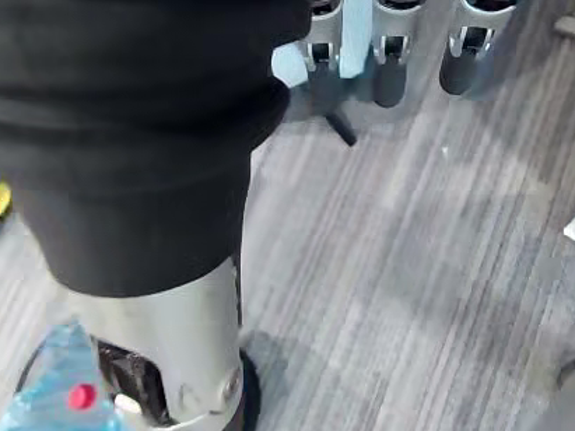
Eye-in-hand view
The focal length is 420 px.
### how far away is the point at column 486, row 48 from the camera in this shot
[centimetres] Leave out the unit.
12.1

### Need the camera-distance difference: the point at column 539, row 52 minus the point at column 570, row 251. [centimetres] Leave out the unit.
7.7

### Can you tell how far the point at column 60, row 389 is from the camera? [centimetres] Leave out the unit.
53.8

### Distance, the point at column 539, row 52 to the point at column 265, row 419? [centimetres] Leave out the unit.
62.5

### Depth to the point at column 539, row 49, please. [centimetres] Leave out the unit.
53.8

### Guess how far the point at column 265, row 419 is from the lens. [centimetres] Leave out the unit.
59.6

